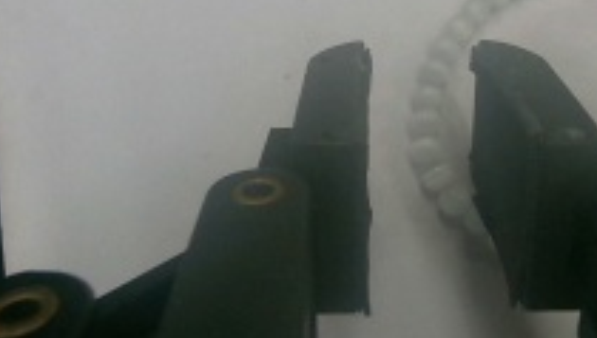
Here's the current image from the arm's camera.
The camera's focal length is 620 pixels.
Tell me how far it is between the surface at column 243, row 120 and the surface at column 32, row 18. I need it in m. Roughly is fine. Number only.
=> 0.07
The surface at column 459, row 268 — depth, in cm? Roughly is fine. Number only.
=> 11
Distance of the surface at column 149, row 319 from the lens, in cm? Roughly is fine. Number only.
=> 7
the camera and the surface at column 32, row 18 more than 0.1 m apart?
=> yep
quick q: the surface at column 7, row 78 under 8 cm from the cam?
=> nope
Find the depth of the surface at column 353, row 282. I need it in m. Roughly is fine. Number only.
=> 0.08
